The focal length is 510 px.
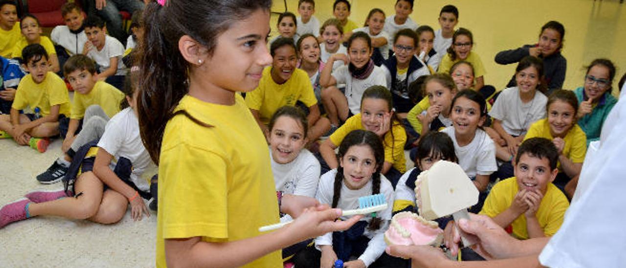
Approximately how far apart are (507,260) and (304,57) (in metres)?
2.90

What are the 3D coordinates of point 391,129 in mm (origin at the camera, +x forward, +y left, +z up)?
(2705, -419, 25)

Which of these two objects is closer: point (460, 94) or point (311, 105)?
point (460, 94)

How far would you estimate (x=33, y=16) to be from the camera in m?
4.01

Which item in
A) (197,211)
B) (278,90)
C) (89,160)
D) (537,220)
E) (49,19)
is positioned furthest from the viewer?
(49,19)

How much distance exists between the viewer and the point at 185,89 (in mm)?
958

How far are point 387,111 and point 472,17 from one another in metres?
4.76

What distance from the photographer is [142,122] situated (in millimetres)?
966

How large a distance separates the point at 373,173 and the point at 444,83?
107 centimetres

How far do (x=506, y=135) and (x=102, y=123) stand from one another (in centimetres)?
233

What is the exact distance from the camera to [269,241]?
2.88 feet

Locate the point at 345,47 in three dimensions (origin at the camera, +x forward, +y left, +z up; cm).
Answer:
(429, -27, 73)

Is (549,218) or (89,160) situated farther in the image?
(89,160)

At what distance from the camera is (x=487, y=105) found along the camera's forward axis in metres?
3.45

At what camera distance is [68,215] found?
7.66 feet

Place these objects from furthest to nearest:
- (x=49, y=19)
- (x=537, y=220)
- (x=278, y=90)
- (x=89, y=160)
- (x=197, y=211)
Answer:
1. (x=49, y=19)
2. (x=278, y=90)
3. (x=89, y=160)
4. (x=537, y=220)
5. (x=197, y=211)

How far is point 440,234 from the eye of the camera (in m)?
1.23

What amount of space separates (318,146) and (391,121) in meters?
0.57

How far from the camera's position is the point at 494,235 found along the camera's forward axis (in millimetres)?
1051

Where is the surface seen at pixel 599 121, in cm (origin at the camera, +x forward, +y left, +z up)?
(289, -163, 7)

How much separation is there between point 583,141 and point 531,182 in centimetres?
79

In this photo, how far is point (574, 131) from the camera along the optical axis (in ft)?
8.57
